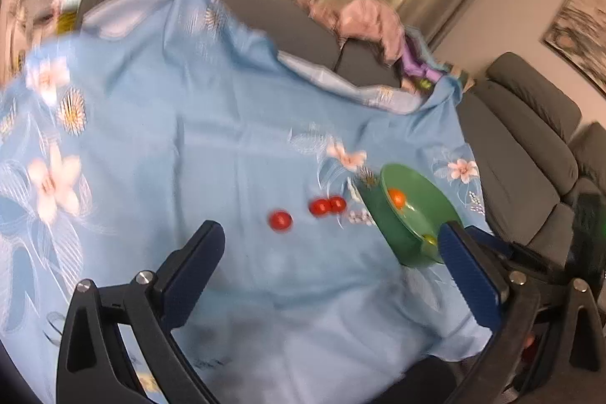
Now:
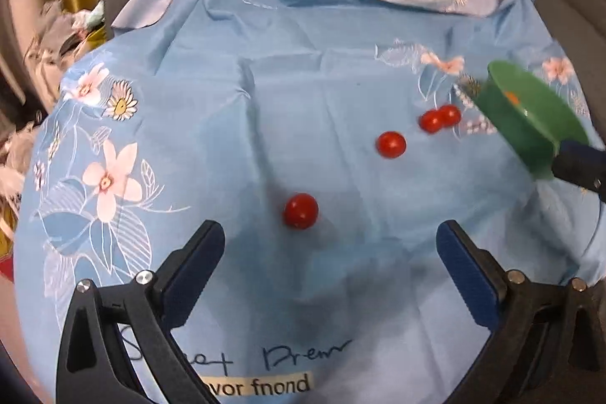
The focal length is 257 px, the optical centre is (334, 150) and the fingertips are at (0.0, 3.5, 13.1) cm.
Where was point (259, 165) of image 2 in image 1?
[176, 213]
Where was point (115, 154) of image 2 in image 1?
[60, 161]
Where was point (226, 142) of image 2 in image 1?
[153, 187]
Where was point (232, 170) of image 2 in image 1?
[155, 212]
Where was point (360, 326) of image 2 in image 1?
[237, 350]
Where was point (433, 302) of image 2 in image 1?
[296, 345]
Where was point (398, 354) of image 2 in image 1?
[266, 378]
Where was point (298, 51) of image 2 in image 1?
[225, 119]
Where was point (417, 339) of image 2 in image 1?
[282, 370]
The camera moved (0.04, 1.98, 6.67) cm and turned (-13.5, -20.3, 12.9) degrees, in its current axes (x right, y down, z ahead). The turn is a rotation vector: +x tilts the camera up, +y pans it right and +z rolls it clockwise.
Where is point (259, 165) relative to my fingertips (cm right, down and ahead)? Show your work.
Match in image 1: (176, 213)
Lens distortion: too large to triangulate
Estimated depth ≈ 19.7 cm
Right of the camera ≈ -6.0 cm
Down from the camera ≈ 1.2 cm
Offset = (right, down, depth) − fingertips = (-6.0, 1.2, 19.7) − (0.0, 3.5, 13.1) = (-6.0, -2.3, 6.6) cm
Between the fingers? no
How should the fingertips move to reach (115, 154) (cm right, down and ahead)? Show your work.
Match in image 1: (60, 161)
Lens distortion: too large to triangulate
Estimated depth ≈ 19.3 cm
Right of the camera ≈ -22.6 cm
Down from the camera ≈ 0.5 cm
Offset = (right, down, depth) − fingertips = (-22.6, 0.5, 19.3) − (0.0, 3.5, 13.1) = (-22.6, -3.0, 6.2) cm
Between the fingers? no
